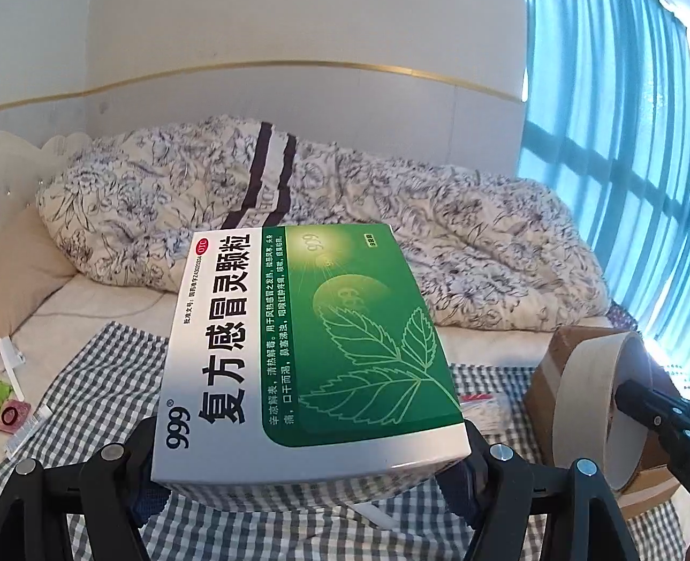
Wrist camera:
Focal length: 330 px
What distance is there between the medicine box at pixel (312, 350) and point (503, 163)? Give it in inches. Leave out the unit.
58.3

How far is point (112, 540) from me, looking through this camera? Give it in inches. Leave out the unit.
1.4

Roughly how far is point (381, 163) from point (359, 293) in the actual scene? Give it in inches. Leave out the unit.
38.2

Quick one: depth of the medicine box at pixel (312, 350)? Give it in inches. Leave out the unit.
3.2

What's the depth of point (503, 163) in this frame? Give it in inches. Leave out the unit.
49.9

